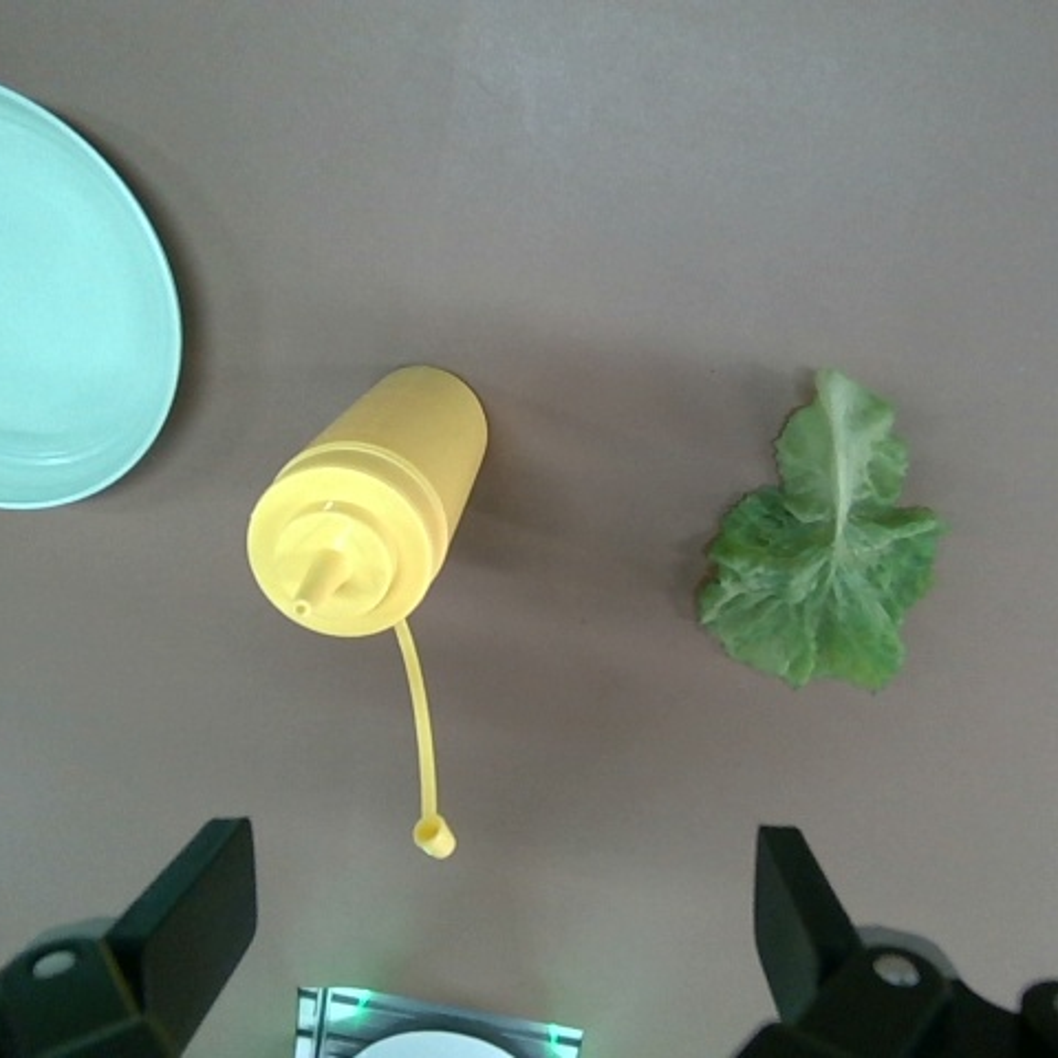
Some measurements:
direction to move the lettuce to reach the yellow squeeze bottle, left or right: left
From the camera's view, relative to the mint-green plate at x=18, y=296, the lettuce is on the right.
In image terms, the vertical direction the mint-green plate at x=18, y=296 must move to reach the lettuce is down.
